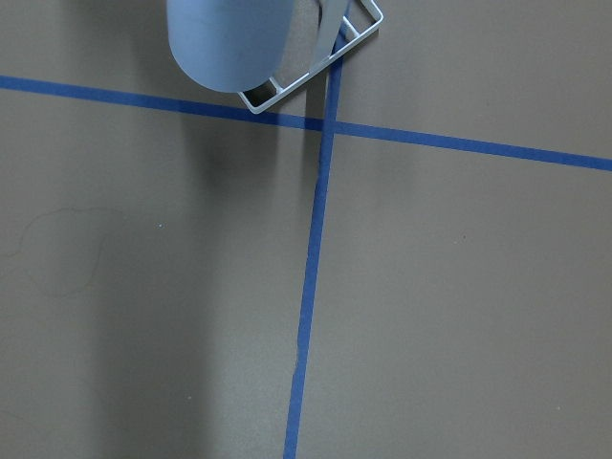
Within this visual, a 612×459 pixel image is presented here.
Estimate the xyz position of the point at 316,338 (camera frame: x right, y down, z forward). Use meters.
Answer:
(0.008, 0.091, 0.365)

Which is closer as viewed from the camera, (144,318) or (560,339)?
(144,318)

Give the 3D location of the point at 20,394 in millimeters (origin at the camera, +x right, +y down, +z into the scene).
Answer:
(-224, 131, 345)

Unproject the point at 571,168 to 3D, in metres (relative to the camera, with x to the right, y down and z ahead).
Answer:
(0.232, -0.052, 0.386)

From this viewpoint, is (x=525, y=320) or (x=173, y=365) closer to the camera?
(x=173, y=365)

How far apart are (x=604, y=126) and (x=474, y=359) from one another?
0.235 metres

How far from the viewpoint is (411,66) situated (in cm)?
37.4

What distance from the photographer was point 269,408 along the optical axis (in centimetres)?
36.1

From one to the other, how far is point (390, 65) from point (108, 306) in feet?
0.998

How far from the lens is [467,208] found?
37.7cm

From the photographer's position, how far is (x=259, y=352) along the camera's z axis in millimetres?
361

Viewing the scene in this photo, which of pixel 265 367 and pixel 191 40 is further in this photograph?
pixel 265 367

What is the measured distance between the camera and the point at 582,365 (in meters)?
0.386

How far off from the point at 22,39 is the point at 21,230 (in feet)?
0.496

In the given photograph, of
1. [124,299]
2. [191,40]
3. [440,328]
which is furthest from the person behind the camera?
[440,328]

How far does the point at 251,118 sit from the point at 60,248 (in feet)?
0.601

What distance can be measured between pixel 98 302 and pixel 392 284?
23.9 centimetres

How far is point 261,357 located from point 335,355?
61 mm

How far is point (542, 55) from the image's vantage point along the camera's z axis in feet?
1.261

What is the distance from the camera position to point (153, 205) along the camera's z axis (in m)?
0.354

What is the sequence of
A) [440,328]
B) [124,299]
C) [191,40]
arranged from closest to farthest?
[191,40]
[124,299]
[440,328]

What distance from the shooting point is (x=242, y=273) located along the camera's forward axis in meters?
0.360

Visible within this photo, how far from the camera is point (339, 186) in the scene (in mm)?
368
